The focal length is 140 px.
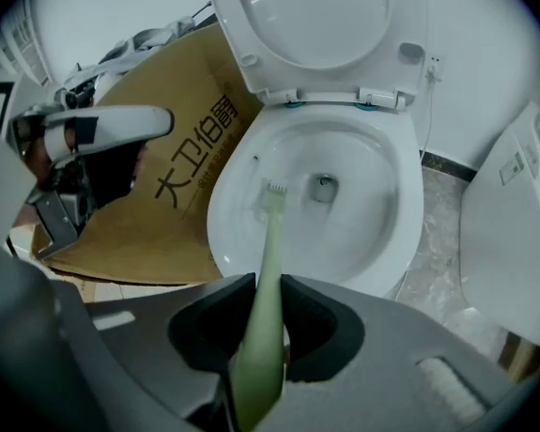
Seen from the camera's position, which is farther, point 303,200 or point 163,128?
point 303,200

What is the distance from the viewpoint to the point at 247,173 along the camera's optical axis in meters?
0.308

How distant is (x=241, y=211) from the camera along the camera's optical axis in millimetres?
297

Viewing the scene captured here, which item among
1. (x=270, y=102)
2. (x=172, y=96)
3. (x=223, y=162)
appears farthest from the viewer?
(x=223, y=162)

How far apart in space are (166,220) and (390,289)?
1.423 feet

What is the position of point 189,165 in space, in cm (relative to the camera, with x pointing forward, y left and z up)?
(30.9, 19.9, 12.2)

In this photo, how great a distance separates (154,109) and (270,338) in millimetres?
181

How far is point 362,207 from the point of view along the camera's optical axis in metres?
0.280

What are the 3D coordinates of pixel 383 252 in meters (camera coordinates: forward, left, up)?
(0.148, -0.141, -0.047)

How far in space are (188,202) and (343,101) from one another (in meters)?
0.430

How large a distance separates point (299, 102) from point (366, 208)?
0.920ft

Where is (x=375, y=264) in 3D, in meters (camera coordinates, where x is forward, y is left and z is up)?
(0.148, -0.129, -0.061)

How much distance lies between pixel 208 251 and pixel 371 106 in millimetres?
576

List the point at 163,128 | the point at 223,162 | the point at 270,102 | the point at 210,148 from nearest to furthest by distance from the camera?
the point at 163,128, the point at 270,102, the point at 210,148, the point at 223,162

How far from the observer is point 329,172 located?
380 millimetres

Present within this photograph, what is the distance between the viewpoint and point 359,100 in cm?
19.9

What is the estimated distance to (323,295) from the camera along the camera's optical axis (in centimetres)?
6.9

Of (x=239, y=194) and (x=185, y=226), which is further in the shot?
(x=185, y=226)

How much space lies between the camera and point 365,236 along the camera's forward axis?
0.783ft

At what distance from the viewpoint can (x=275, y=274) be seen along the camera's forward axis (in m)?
0.111

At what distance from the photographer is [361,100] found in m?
0.194

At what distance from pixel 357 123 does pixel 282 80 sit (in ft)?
0.594
